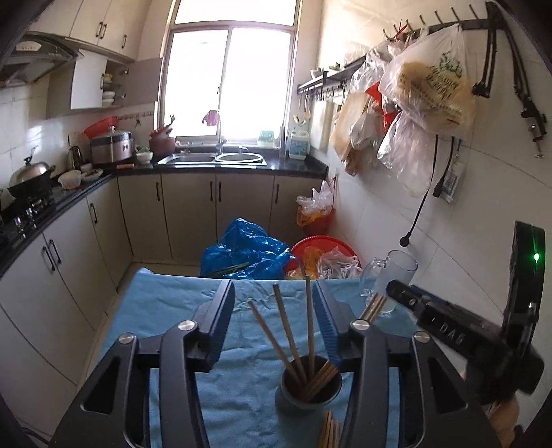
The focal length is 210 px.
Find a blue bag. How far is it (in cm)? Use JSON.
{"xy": [244, 251], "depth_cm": 85.1}
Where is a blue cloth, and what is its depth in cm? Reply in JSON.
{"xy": [165, 310], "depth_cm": 40.2}
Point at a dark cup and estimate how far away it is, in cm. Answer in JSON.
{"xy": [310, 386], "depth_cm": 24.3}
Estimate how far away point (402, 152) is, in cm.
52.9
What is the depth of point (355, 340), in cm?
7.4
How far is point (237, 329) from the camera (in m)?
0.398
